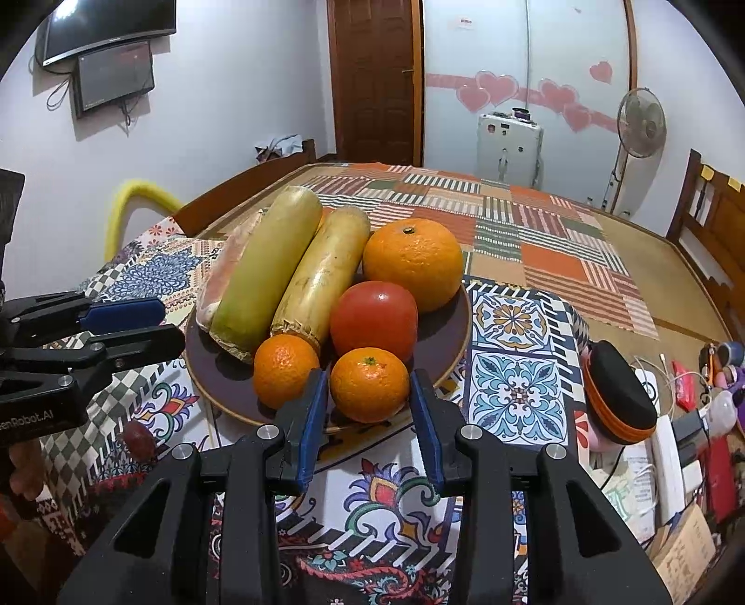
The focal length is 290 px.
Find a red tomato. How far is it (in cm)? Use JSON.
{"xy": [376, 313], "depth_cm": 13.5}
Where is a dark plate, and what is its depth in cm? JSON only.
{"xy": [223, 379], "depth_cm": 15.0}
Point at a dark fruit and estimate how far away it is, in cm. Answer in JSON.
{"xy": [138, 440], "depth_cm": 11.5}
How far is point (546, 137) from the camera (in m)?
1.36
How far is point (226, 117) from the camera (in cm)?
130.6
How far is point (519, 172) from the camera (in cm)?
130.4
